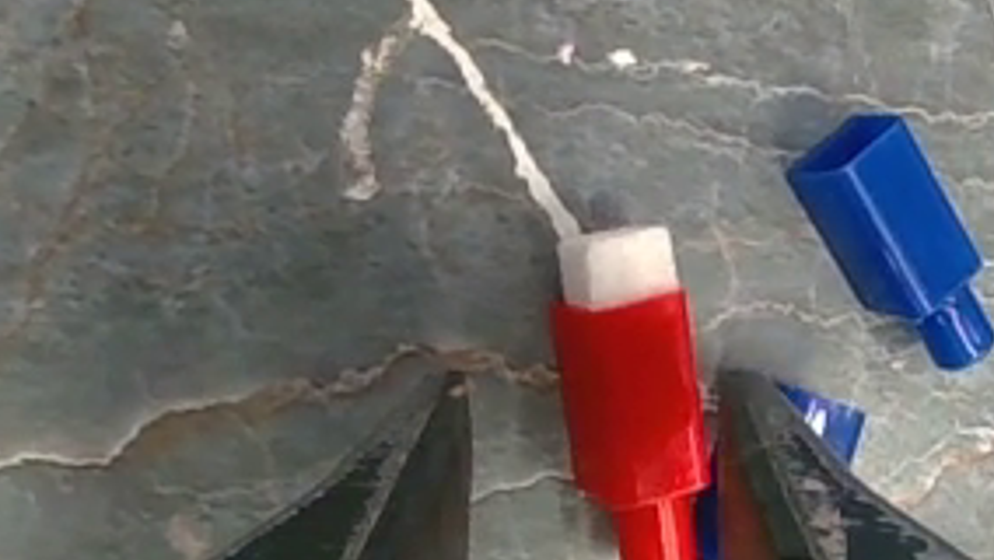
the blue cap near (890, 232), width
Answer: 0.6 inches
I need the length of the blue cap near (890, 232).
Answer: 1.4 inches
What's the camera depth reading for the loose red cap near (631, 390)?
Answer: 6.0 inches
